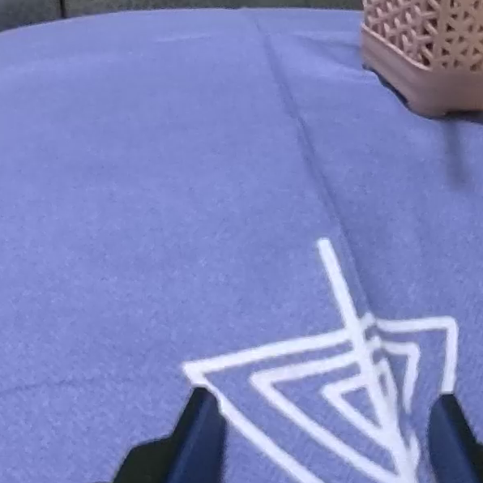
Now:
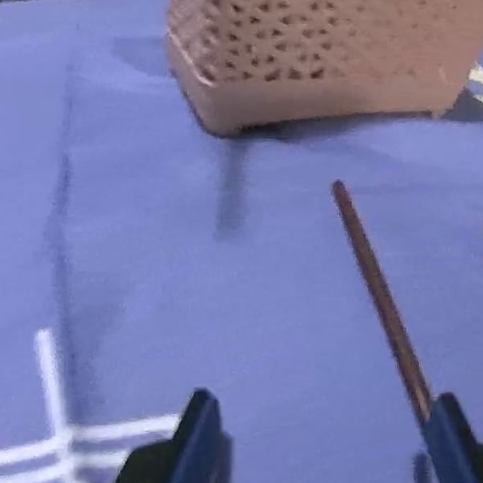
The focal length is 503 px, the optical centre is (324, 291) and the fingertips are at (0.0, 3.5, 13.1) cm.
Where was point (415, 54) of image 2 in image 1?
out of view
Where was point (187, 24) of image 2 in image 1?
[396, 19]
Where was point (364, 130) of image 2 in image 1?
out of view
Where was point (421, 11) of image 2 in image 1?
out of view
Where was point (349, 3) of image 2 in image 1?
out of view
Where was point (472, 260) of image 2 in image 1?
out of view
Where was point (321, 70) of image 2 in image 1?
out of view
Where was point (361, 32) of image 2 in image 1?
out of view
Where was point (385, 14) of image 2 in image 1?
out of view
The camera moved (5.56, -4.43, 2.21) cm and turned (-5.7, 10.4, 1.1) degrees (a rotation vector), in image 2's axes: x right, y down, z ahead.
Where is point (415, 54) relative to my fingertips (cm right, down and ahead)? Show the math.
Match in image 1: out of view, so can't triangulate
Estimated depth ≈ 22.9 cm
Right of the camera ≈ 4.6 cm
Down from the camera ≈ -11.9 cm
Offset = (right, down, depth) - fingertips = (4.6, -11.9, 22.9) - (0.0, 3.5, 13.1) = (4.6, -15.4, 9.8) cm
Between the fingers? no
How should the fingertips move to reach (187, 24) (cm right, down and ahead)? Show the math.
Match in image 1: (396, 19)
Lens distortion: too large to triangulate
Estimated depth ≈ 20.2 cm
Right of the camera ≈ -6.3 cm
Down from the camera ≈ -12.3 cm
Offset = (right, down, depth) - fingertips = (-6.3, -12.3, 20.2) - (0.0, 3.5, 13.1) = (-6.3, -15.8, 7.1) cm
Between the fingers? no
